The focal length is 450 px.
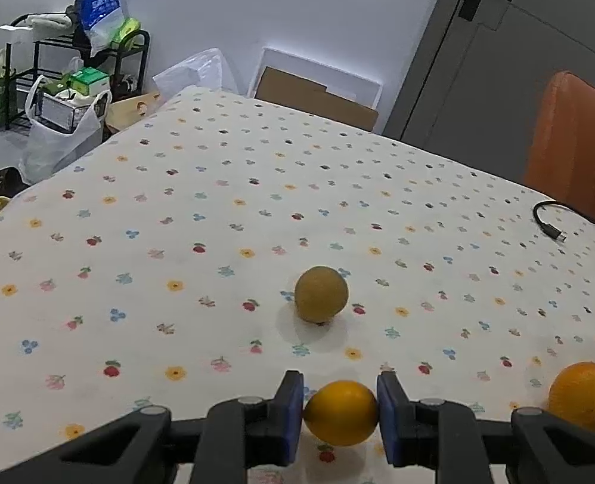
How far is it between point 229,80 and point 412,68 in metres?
0.65

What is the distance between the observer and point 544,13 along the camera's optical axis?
1.26 m

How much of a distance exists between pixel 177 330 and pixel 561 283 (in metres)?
0.29

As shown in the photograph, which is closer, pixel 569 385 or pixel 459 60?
pixel 569 385

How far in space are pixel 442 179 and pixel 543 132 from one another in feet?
0.70

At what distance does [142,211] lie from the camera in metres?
0.24

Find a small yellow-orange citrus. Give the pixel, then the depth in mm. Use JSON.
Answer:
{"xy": [342, 414], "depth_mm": 126}

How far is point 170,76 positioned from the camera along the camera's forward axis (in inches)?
55.61

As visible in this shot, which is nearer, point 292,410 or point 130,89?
point 292,410

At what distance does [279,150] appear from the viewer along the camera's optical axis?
13.99 inches

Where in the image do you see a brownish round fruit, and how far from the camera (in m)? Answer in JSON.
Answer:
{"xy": [321, 295], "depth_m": 0.200}

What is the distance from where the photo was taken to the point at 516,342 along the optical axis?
0.769 ft

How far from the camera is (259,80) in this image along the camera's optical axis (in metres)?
1.54

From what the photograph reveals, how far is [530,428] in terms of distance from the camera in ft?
0.26

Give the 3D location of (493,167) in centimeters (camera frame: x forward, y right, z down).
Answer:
(159.7, 75.2, -30.1)

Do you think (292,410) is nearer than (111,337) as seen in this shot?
Yes

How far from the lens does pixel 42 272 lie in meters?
0.19

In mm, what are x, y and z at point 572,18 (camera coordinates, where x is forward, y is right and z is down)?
(1236, 961, -842)

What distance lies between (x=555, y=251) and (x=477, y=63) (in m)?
1.31

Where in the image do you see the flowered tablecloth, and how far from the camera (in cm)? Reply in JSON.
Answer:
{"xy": [139, 249], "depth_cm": 21.8}
